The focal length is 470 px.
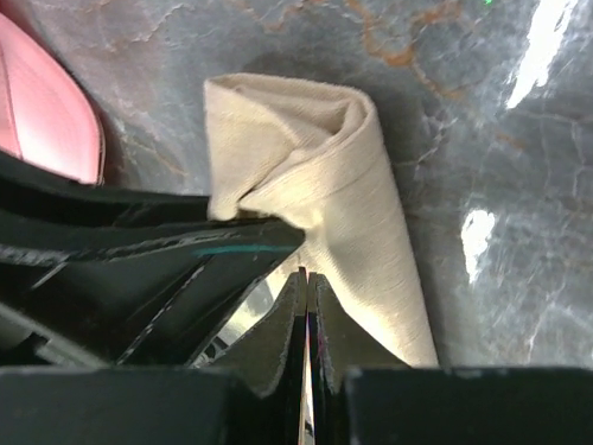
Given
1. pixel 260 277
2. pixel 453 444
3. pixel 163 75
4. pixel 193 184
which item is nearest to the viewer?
pixel 453 444

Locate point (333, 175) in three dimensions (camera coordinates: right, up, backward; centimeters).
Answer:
(1.1, 1.3, -13.1)

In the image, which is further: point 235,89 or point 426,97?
point 235,89

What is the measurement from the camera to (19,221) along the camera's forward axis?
14.2 cm

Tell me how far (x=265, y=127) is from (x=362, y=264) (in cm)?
5.3

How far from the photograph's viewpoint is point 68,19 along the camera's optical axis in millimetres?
267

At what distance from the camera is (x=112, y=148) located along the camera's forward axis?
33.4 cm

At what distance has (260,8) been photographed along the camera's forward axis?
148 mm

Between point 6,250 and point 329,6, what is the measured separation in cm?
11.3

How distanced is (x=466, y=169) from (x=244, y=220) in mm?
86

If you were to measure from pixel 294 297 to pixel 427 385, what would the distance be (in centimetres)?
8.7

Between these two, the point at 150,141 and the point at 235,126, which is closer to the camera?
the point at 235,126

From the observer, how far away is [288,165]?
140mm

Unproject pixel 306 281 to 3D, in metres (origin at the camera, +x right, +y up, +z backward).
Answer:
(0.003, -0.018, -0.139)

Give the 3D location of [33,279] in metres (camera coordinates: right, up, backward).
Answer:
(-0.081, -0.018, -0.145)

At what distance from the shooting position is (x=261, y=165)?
0.15m

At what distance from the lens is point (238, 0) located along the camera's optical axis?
0.15m

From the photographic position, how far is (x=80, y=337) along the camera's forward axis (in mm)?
154

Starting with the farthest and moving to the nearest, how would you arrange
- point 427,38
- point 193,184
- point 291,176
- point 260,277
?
point 193,184
point 260,277
point 291,176
point 427,38

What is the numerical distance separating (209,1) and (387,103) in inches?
3.13

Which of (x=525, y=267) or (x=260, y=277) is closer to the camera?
(x=525, y=267)

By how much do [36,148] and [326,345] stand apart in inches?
12.34

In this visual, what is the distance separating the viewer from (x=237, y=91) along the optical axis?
148 mm
